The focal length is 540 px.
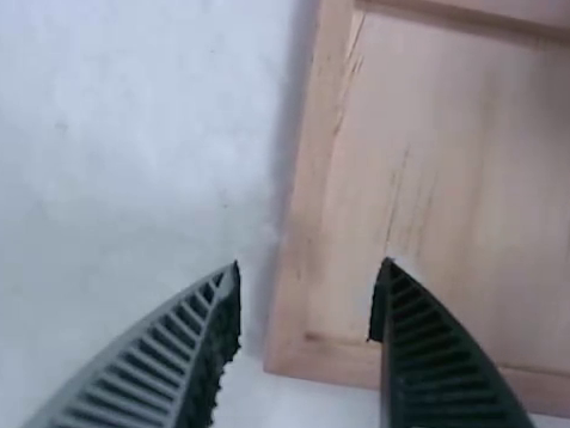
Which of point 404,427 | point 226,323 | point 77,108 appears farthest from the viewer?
point 77,108

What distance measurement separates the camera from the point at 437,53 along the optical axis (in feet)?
0.486

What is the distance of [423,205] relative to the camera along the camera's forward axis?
0.149 m

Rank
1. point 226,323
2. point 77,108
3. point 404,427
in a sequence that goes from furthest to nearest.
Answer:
point 77,108, point 226,323, point 404,427

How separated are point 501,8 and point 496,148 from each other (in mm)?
37

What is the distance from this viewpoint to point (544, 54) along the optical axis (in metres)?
0.151

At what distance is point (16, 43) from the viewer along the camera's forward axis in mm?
141

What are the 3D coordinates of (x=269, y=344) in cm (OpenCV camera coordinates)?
(-0.4, 3.3, 14.2)

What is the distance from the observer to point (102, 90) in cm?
14.3

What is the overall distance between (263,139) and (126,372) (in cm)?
7.3

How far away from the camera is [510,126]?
151 mm

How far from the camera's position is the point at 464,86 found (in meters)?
0.149

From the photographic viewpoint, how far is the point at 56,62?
142 millimetres

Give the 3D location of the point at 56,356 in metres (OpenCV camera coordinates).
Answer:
(-0.060, 0.038, 0.144)

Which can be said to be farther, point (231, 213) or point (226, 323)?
point (231, 213)

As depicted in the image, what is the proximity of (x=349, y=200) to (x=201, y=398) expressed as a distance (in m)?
0.068

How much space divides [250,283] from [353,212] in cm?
3.4

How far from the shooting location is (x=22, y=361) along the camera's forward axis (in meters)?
0.143

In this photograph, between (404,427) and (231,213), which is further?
(231,213)

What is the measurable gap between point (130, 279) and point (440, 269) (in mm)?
83

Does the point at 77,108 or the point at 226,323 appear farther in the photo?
the point at 77,108

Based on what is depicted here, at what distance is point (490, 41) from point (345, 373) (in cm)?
9.7

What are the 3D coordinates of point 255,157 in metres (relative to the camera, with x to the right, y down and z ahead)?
(-0.008, -0.015, 0.147)
